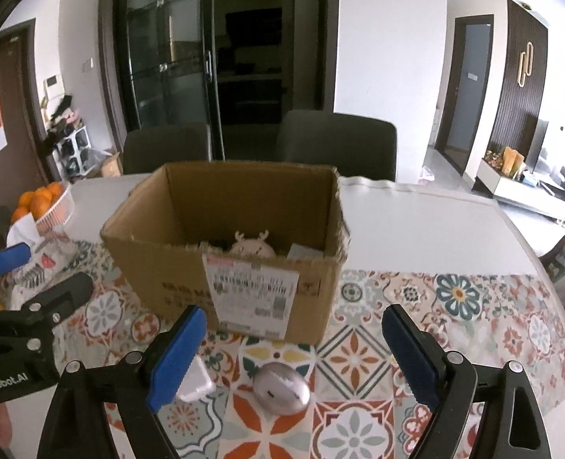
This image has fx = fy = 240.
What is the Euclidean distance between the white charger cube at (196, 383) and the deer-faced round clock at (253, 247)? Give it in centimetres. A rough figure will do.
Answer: 19 cm
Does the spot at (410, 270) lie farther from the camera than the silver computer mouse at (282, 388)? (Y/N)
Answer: Y
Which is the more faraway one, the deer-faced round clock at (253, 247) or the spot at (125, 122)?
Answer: The spot at (125, 122)
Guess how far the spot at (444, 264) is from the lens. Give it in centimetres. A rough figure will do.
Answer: 35 cm
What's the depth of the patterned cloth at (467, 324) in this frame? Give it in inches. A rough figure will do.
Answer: 10 in
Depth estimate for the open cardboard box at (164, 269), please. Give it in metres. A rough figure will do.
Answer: 0.20 m
